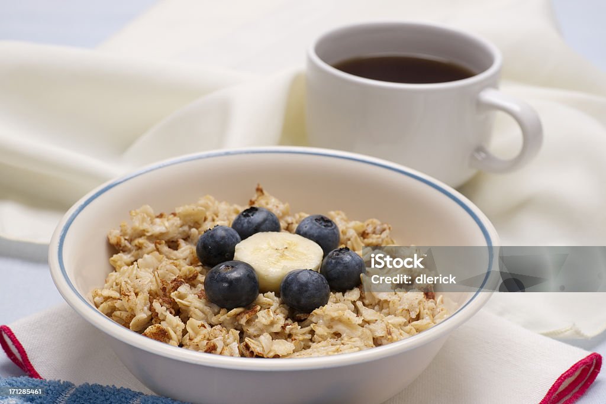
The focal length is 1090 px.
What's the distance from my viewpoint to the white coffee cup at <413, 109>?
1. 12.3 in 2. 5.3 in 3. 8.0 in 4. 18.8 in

4

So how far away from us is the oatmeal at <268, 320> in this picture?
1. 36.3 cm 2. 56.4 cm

1

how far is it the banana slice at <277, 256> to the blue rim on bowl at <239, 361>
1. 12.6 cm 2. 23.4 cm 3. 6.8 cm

3

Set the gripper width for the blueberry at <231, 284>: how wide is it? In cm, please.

1.6 cm

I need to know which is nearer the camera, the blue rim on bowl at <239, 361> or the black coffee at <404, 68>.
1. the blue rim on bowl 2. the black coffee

1

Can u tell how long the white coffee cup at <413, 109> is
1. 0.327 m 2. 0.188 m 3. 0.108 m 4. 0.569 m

3

